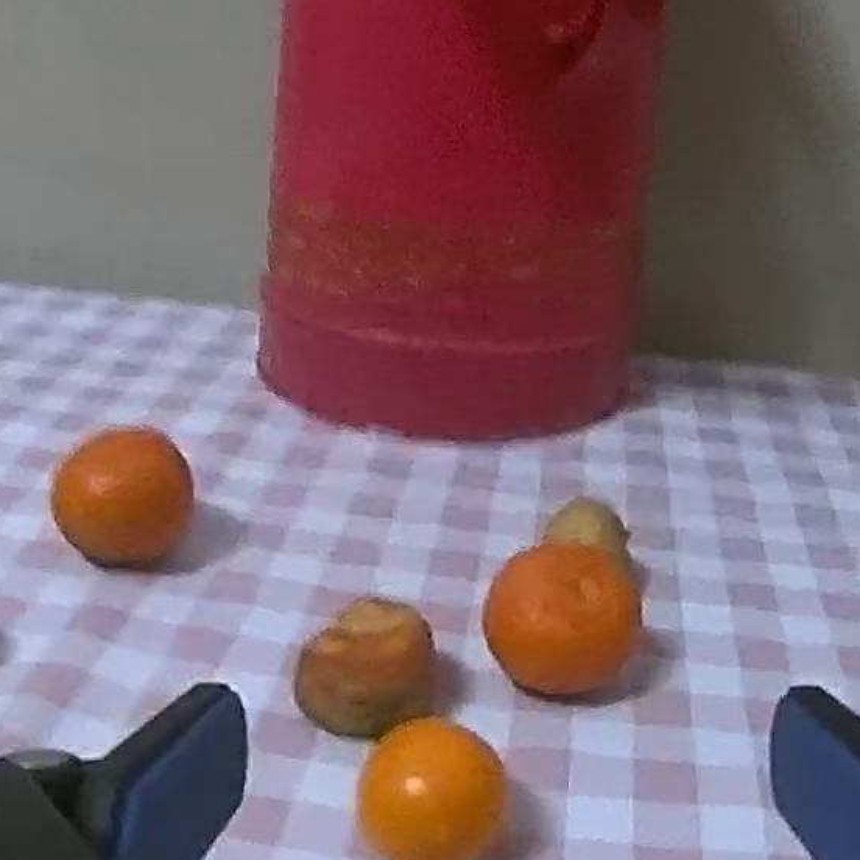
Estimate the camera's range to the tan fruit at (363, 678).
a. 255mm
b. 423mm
a
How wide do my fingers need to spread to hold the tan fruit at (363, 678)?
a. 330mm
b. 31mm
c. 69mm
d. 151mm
b
